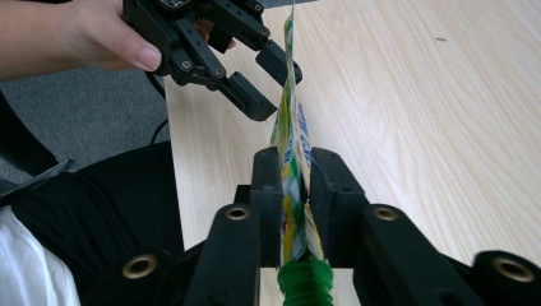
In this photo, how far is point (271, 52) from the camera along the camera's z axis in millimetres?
220

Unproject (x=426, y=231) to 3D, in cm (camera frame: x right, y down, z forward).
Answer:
(16.1, 8.1, 28.2)

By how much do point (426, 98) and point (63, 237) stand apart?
0.47m

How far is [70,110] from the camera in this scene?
3.410 ft

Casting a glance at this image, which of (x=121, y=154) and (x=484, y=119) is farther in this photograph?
(x=121, y=154)

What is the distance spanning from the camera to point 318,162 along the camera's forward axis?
0.308 feet

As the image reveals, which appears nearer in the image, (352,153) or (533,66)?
(352,153)

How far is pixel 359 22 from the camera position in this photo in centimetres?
39.3

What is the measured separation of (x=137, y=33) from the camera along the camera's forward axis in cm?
19.5

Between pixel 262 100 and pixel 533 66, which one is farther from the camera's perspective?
pixel 533 66

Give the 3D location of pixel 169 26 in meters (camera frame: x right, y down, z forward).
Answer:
(-0.067, -0.084, 0.183)

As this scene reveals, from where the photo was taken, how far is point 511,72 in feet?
1.19

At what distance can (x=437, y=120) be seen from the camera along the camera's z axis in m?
0.33

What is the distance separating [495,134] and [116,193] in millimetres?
479

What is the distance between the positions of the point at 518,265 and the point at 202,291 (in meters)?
0.06

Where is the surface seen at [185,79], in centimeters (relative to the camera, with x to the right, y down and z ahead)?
(-5.9, -5.1, 19.2)

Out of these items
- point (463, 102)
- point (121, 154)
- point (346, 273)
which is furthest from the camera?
point (121, 154)

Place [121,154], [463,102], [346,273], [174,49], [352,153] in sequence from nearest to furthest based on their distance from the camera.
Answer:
[174,49] < [346,273] < [352,153] < [463,102] < [121,154]

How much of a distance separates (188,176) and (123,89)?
3.114ft

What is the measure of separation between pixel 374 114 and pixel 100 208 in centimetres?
36.1

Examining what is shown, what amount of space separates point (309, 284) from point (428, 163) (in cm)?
27.8

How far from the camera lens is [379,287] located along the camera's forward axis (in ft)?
0.21

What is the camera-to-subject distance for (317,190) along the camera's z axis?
9.0cm
